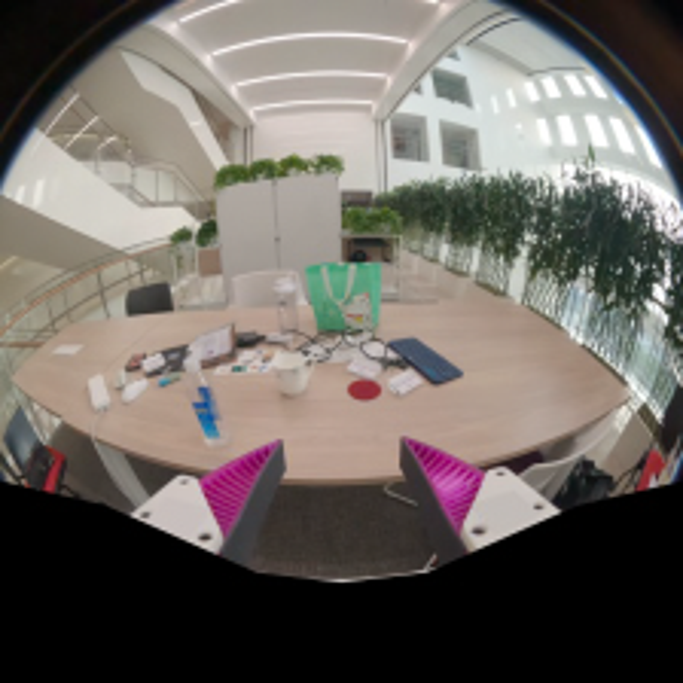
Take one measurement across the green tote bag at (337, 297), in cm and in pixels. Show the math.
Actual span ≈ 26.8 cm
Endpoints: (309, 297), (379, 297)
Span in pixels = 379 − 309 = 70 px
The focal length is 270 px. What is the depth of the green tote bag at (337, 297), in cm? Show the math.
Depth = focal length × actual span / span in pixels = 270 × 26.8 / 70 = 103.4 cm
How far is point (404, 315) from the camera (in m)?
1.21
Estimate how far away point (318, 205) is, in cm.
292.0
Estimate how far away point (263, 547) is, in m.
1.02
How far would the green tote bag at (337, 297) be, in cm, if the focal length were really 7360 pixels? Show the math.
Depth = focal length × actual span / span in pixels = 7360 × 26.8 / 70 = 2817.8 cm
